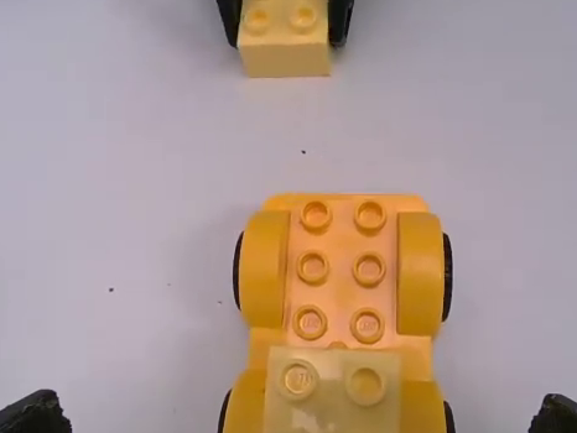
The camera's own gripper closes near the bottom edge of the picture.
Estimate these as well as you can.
What is the full left/right, up/down, forward/back move of the jaws toward the pale-yellow plastic block @ (282, 30)? I need it in meters. Round it. Reply in plain English.
The move is 0.00m left, 0.07m up and 0.12m forward.
